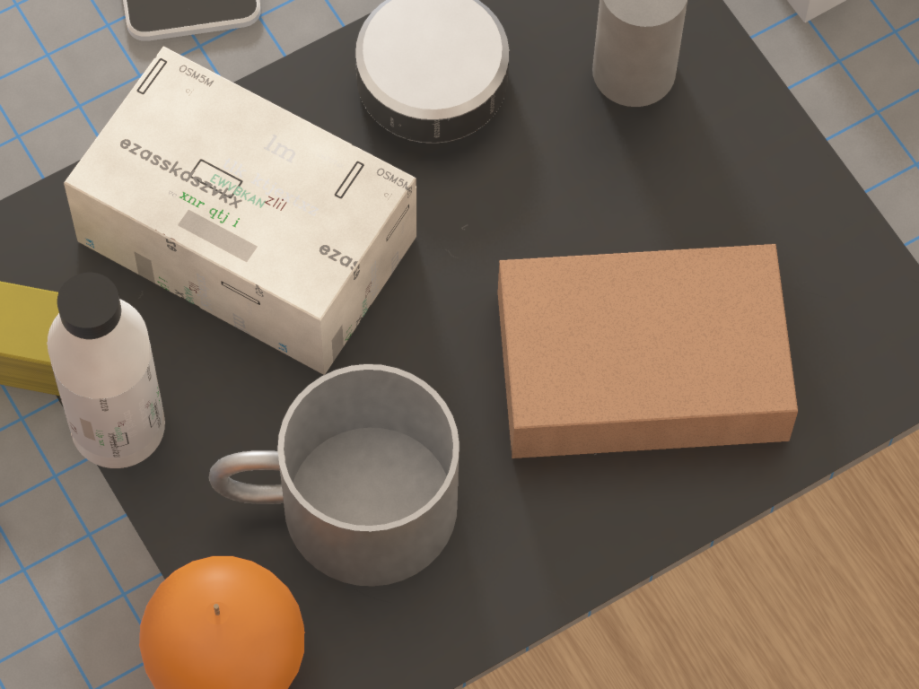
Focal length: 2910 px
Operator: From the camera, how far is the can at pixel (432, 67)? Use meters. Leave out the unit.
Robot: 1.60
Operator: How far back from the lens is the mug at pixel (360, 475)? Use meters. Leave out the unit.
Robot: 1.53
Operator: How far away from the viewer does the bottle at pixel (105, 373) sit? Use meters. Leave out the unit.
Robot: 1.44
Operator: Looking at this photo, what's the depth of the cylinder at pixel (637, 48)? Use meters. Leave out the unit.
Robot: 1.58
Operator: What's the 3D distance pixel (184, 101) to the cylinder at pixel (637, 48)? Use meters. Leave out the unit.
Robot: 0.25
